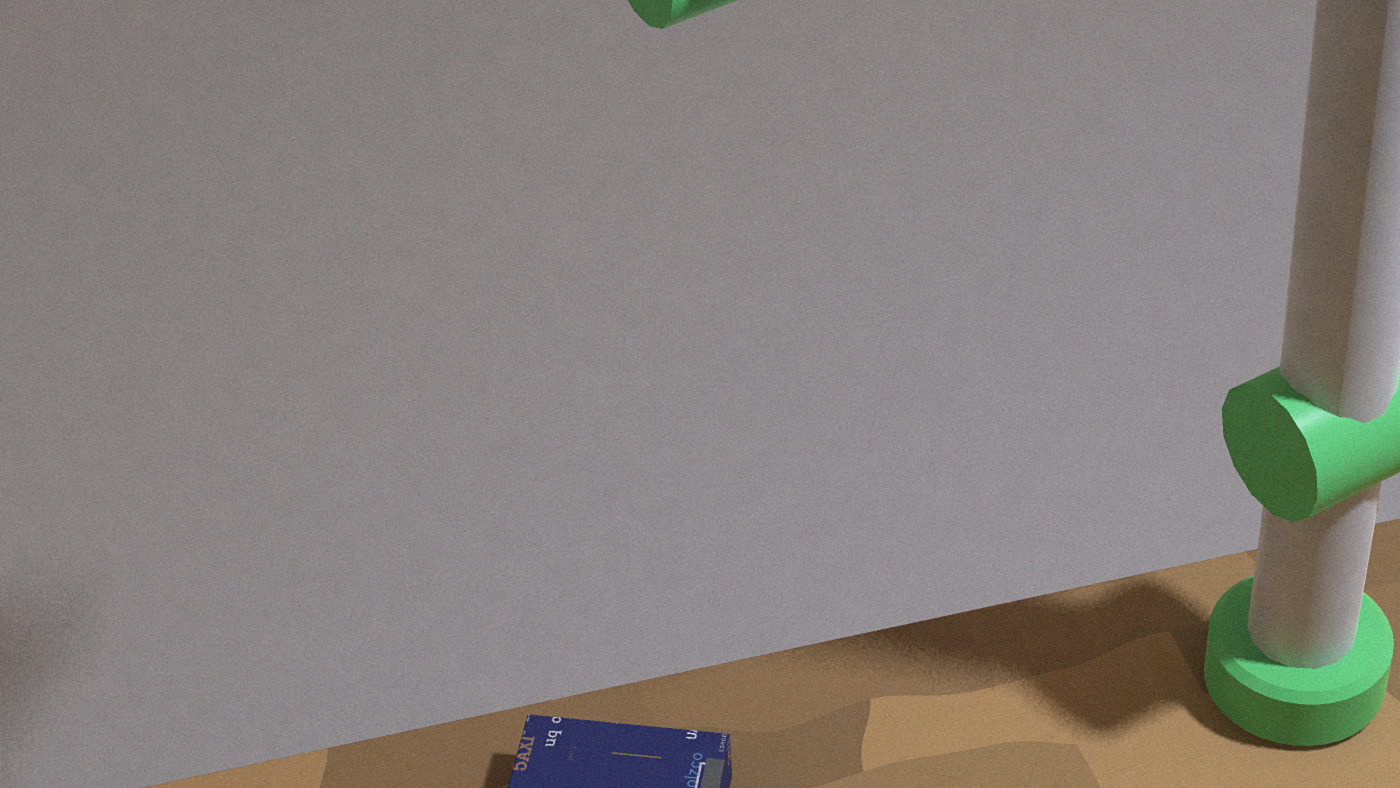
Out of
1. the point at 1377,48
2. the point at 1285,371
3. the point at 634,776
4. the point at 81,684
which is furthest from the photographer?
the point at 81,684

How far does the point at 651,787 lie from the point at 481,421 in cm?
142.7

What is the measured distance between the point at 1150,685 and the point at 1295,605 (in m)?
0.092

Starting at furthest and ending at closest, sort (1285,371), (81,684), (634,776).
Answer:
(81,684)
(634,776)
(1285,371)

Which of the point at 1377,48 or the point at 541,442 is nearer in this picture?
the point at 1377,48

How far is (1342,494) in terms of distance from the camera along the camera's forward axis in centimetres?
110.5

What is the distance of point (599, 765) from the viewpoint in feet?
3.867

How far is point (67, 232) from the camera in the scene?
2.805 meters

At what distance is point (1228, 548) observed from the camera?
2.419m

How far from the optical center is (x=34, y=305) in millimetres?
2726

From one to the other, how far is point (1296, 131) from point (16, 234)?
1289mm

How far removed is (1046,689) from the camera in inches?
48.64

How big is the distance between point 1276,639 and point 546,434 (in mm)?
1428

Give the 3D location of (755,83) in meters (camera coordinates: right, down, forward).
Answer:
(0.058, -0.324, 2.933)

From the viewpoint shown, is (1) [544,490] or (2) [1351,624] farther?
(1) [544,490]

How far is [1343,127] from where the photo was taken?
1.004 m

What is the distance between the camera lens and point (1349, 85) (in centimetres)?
99.2

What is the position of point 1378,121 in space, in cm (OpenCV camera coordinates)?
(24.1, -9.7, 99.8)

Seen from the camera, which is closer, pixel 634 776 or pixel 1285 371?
pixel 1285 371

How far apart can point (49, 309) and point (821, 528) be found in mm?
806

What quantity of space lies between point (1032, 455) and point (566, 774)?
4.548ft

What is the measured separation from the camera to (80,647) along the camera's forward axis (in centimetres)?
239.6

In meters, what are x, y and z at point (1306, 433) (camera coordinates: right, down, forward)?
(0.234, 0.015, 1.086)
